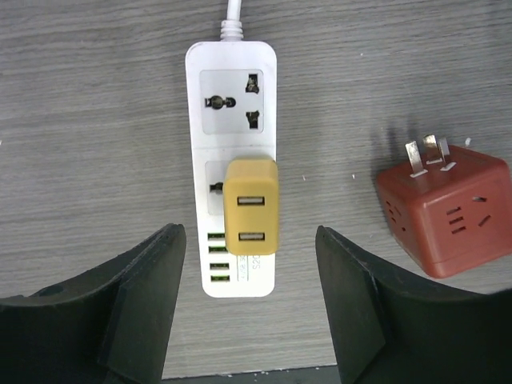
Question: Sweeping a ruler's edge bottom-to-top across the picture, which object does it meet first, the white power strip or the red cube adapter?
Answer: the red cube adapter

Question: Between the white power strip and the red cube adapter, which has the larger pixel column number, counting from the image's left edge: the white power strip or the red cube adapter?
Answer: the red cube adapter

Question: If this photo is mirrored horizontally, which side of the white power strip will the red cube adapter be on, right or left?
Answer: left

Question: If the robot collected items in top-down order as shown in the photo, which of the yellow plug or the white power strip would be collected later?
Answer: the yellow plug

